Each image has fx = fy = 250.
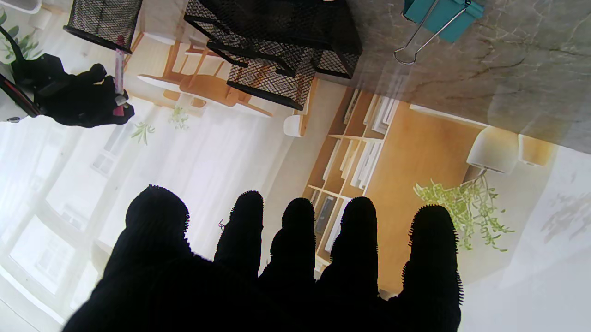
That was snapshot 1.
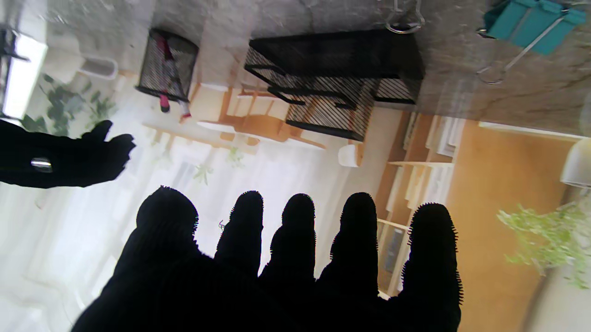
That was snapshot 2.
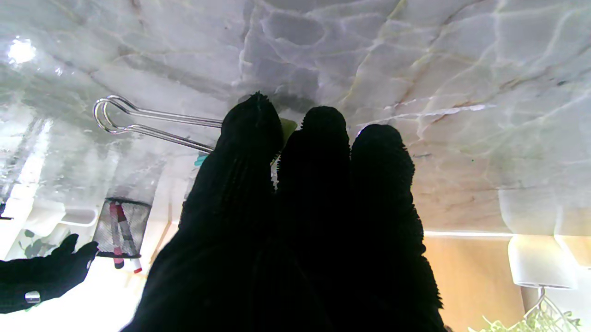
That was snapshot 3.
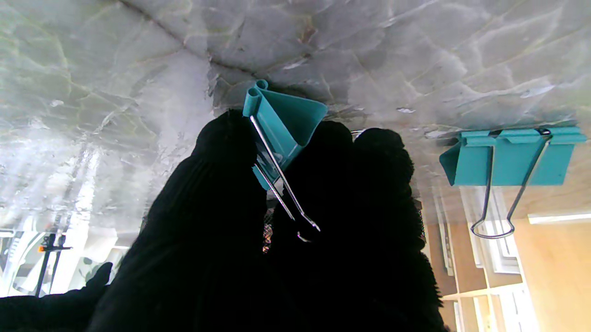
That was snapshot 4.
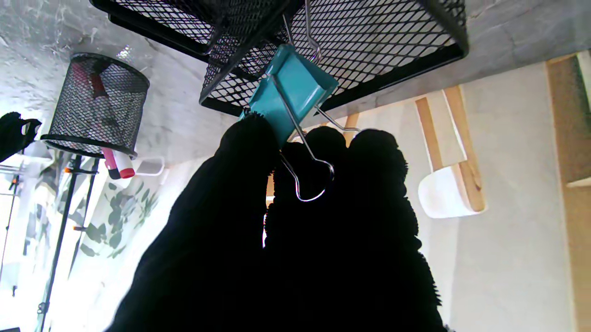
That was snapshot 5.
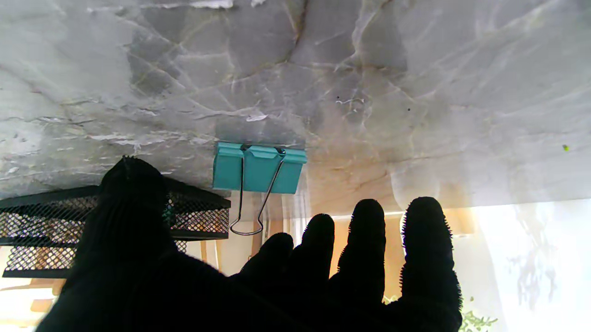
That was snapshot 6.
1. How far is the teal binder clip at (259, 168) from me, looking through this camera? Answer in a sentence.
From the look of it, the teal binder clip at (259, 168) is 14.5 centimeters from the camera.
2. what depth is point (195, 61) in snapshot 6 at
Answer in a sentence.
The distance between the lens and point (195, 61) in snapshot 6 is 7.9 centimeters.
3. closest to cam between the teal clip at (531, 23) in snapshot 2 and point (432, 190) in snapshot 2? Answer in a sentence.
Checking the teal clip at (531, 23) in snapshot 2 against point (432, 190) in snapshot 2, the one with less depth is the teal clip at (531, 23) in snapshot 2.
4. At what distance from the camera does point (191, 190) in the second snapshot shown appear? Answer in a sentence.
Point (191, 190) in the second snapshot shown sits 67.4 centimeters from the camera.
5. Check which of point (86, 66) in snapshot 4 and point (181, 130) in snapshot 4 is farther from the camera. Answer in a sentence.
When point (86, 66) in snapshot 4 and point (181, 130) in snapshot 4 are compared by camera distance, the farther is point (181, 130) in snapshot 4.
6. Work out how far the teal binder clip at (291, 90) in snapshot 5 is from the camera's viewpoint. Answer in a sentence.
The estimated depth of the teal binder clip at (291, 90) in snapshot 5 from the camera is 11.2 centimeters.
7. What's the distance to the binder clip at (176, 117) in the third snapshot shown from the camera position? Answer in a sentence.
Along the camera's viewing axis, the binder clip at (176, 117) in the third snapshot shown is 13.8 centimeters out.
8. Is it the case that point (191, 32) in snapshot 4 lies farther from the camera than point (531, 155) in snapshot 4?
no
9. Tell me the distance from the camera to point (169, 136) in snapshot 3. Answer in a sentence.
The range from the camera to point (169, 136) in snapshot 3 is 16.2 centimeters.
